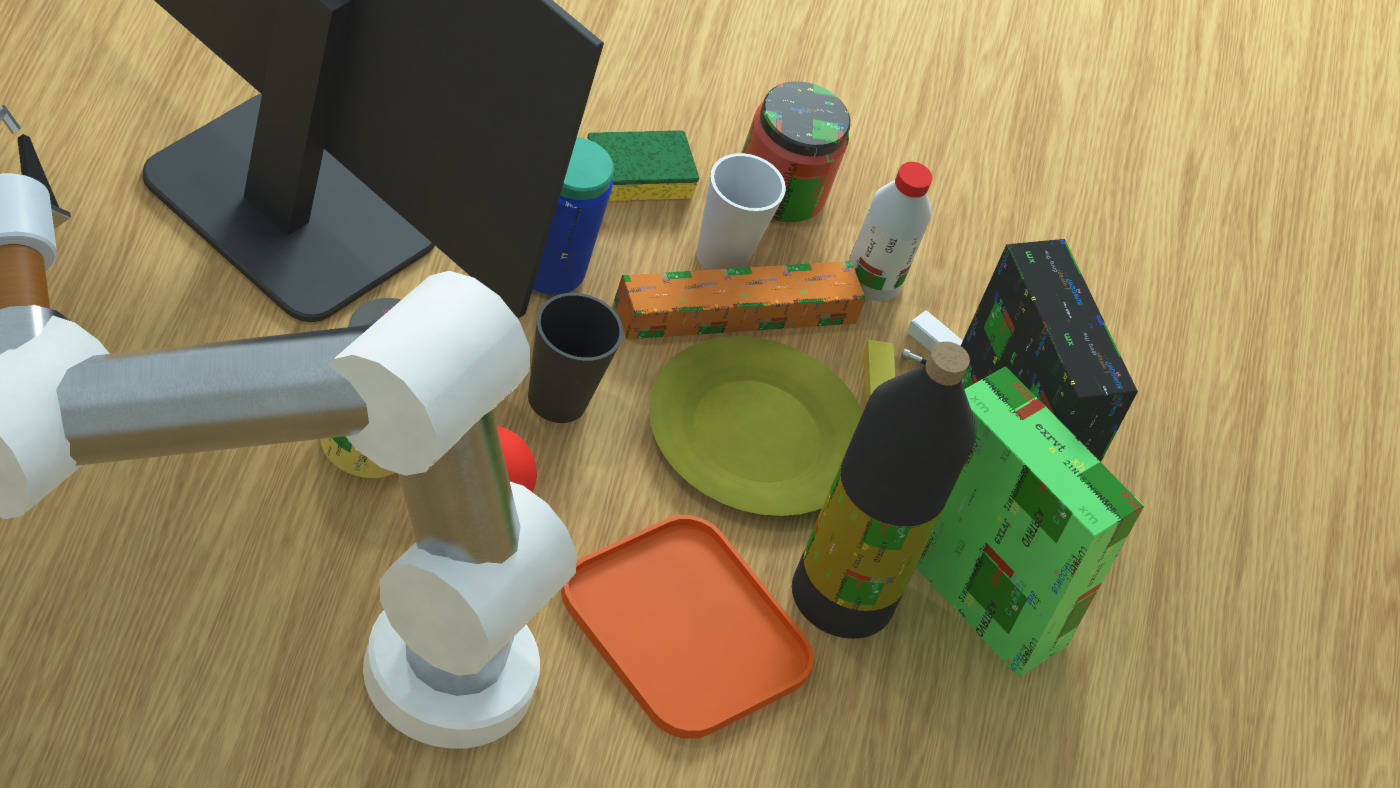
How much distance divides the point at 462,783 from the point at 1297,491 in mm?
831

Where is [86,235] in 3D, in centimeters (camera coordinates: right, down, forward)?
(-51.5, -13.3, 274.0)

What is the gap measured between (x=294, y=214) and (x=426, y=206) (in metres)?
0.15

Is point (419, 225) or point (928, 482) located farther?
point (419, 225)

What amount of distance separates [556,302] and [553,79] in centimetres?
27.1

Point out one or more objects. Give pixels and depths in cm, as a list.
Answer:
- box [1026, 527]: 258.3 cm
- jar [801, 144]: 285.6 cm

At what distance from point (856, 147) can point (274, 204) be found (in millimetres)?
567

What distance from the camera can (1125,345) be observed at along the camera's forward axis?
2.94m

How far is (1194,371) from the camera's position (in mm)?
2934

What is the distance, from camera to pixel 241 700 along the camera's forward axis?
2488 mm

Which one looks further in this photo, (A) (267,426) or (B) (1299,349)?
(B) (1299,349)

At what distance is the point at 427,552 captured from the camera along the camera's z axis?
239.0 cm

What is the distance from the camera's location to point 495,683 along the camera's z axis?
2508 mm

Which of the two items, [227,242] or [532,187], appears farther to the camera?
[227,242]

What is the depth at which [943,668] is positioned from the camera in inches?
104.72

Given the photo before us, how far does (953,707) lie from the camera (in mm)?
2637

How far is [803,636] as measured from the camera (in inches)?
103.66

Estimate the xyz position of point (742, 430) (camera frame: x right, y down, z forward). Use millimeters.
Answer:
(36, 31, 2764)
